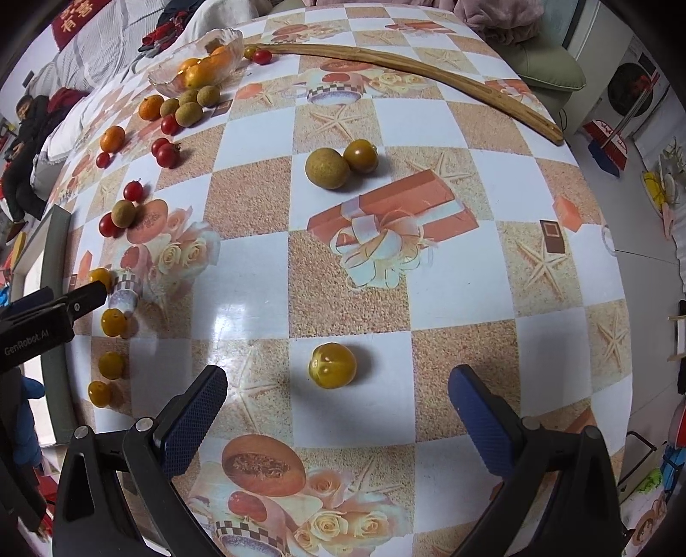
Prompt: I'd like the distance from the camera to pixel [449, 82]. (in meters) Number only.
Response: 0.172

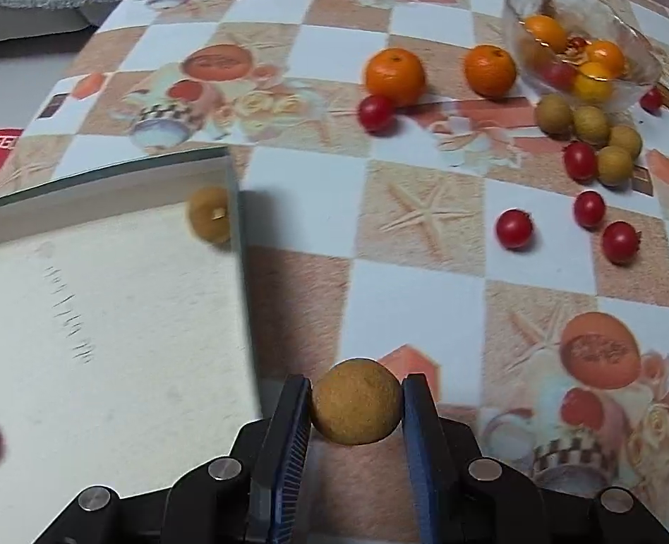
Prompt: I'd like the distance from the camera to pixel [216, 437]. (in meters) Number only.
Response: 0.170

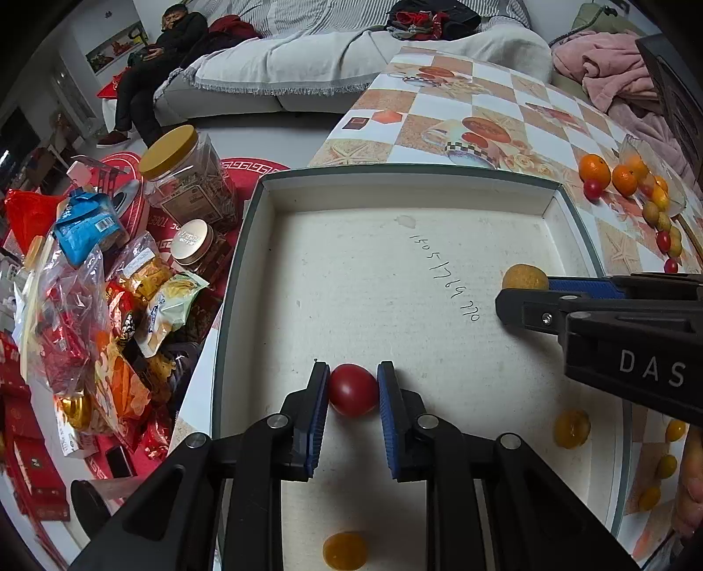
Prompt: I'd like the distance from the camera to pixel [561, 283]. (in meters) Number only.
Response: 0.117

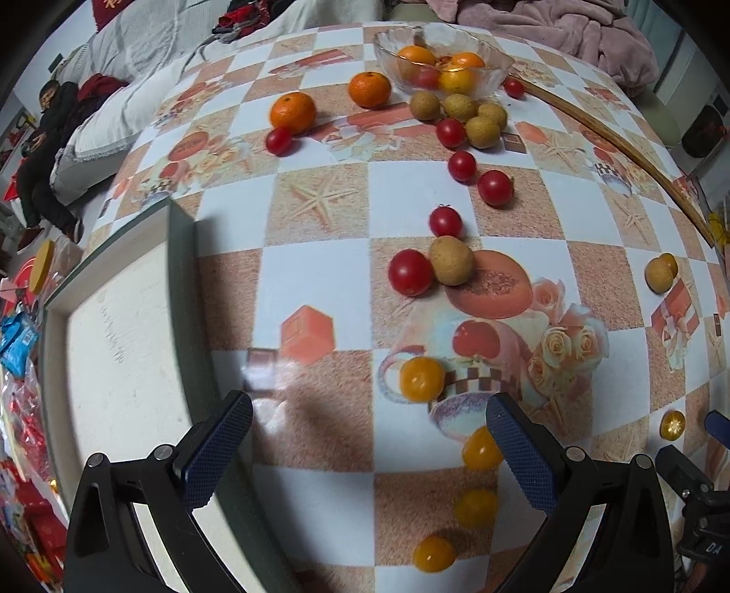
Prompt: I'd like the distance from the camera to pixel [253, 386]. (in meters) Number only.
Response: 0.141

